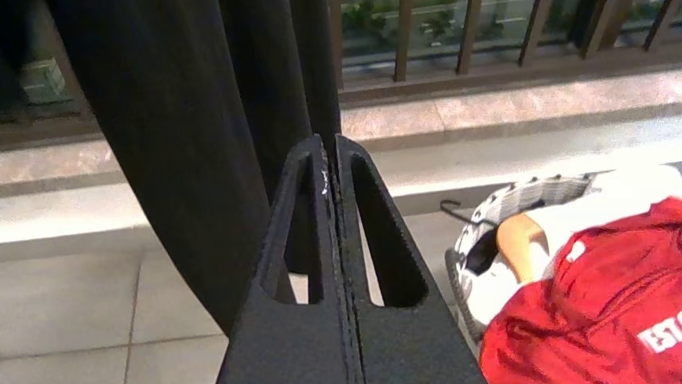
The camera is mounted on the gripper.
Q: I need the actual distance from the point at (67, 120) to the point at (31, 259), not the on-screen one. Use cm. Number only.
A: 36.6
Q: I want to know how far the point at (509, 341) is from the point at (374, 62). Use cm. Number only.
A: 60.0
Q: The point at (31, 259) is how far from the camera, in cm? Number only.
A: 109.4
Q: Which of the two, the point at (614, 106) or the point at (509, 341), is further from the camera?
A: point at (614, 106)
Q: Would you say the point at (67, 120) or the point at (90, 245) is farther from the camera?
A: point at (90, 245)
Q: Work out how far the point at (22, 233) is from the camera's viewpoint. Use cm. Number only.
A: 106.0
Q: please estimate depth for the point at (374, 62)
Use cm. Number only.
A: 103.8
